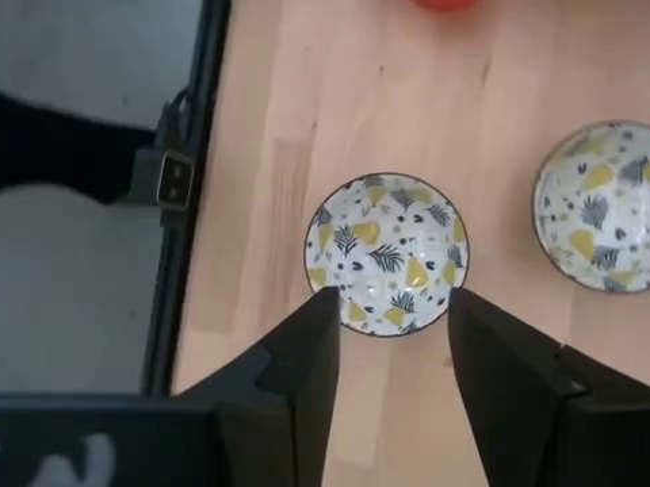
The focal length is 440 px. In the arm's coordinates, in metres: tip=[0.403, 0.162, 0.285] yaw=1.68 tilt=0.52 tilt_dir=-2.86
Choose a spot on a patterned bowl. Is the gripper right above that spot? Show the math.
Patterned bowl: pixel (620, 202)
Going straight down, the gripper lands at: (395, 316)
Error right in the picture ≈ 0.183 m
Error up in the picture ≈ 0.093 m
Picture right, in the arm's axes = (cos(yaw), sin(yaw)) = (cos(1.68), sin(1.68)) = (-0.109, 0.994)
Picture up, in the arm's axes = (-sin(yaw), cos(yaw)) = (-0.994, -0.109)
Move = error right · picture right + error up · picture up = 0.183 · (-0.109, 0.994) + 0.093 · (-0.994, -0.109) = (-0.112, 0.172) m
Target = tip + move = (0.403, 0.162) + (-0.112, 0.172) = (0.291, 0.334) m
Length of the move = √((-0.112)² + 0.172²) = 0.205 m
Lined up (within 0.02 m)? 0.205 ≥ 0.02, so no
